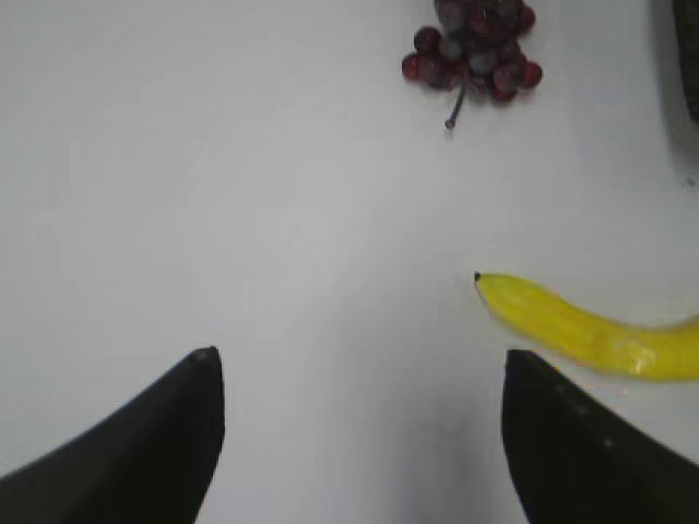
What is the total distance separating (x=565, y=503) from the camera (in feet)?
0.291

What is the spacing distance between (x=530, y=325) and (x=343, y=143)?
0.588 feet

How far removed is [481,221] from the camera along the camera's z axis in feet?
1.245

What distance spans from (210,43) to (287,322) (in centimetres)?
21.2

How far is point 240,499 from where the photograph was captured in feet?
1.226

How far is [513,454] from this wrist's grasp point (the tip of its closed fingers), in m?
0.034

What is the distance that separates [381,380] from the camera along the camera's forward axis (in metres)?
0.375

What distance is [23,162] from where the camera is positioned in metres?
0.394

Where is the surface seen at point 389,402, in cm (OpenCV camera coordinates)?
(2.5, 10.8, 37.4)

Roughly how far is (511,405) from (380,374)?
27.0cm

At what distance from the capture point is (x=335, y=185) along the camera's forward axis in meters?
0.385

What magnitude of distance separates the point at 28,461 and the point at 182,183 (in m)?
0.223

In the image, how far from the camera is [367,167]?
0.385m

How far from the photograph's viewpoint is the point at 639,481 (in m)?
0.070

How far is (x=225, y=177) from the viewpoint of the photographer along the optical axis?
15.31 inches

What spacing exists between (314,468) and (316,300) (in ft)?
0.380

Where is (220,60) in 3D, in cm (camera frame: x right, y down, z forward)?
(-9.7, -13.7, 39.5)

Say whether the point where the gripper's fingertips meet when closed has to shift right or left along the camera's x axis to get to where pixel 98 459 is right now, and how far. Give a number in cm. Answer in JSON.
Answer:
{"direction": "left", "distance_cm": 3.8}

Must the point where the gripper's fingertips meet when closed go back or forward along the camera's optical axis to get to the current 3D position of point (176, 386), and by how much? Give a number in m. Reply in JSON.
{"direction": "back", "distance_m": 0.022}

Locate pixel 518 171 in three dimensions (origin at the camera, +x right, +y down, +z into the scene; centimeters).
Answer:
(11.7, -5.3, 38.1)

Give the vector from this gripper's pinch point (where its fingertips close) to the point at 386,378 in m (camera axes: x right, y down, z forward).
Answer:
(0.021, 0.060, 0.255)

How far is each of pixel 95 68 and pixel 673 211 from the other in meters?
0.425
